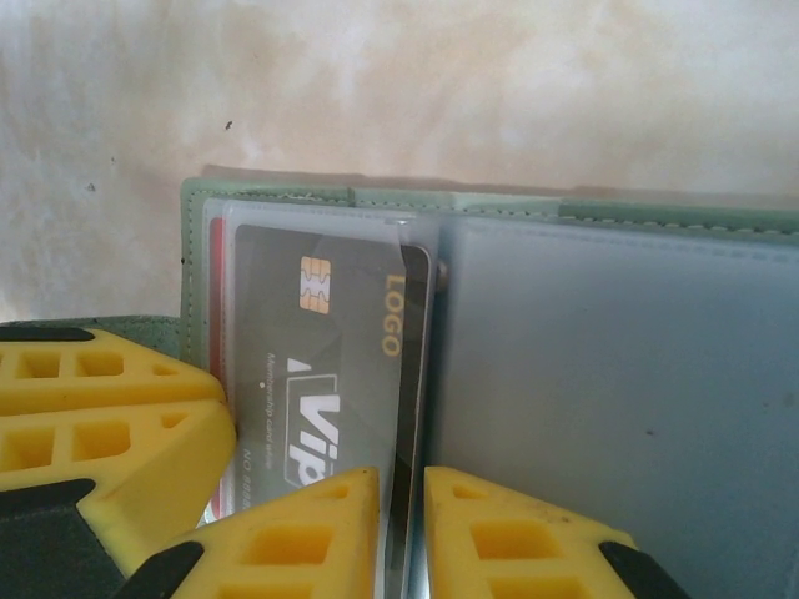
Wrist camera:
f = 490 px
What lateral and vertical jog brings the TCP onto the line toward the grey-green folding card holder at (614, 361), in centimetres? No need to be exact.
3 centimeters right, 4 centimeters up.

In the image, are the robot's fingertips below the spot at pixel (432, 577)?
No.

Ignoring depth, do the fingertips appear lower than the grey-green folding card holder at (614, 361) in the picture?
Yes.

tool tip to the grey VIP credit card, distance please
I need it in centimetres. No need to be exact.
About 3 centimeters.

